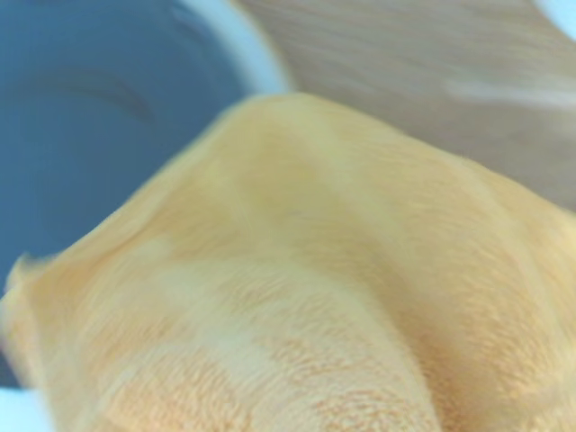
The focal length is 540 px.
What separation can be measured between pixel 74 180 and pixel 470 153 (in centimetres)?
19.8

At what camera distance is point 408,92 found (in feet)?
0.861

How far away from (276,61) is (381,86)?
53 millimetres

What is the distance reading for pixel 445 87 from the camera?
261 mm

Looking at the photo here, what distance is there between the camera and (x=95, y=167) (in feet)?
0.909

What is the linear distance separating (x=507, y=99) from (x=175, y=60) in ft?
0.537

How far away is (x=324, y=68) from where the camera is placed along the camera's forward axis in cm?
26.8

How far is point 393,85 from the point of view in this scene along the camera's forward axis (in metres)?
0.263

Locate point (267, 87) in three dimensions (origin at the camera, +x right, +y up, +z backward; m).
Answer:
(-0.014, 0.065, -0.267)

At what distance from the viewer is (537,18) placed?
0.258 meters

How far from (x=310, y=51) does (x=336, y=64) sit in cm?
1.5

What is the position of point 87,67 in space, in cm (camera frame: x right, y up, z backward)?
(-10.7, 7.8, -27.9)

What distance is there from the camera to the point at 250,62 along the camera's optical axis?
26.8cm

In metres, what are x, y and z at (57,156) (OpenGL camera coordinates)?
(-0.123, 0.032, -0.280)

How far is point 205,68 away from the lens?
271 millimetres

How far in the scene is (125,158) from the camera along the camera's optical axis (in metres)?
0.275

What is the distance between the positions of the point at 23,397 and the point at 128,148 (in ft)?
0.437

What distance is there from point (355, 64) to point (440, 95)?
0.044m
